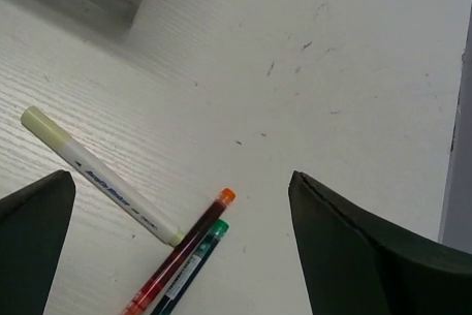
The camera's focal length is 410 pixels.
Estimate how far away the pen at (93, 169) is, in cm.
25.0
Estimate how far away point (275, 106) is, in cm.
30.9
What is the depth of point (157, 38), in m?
0.291
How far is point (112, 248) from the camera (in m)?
0.243
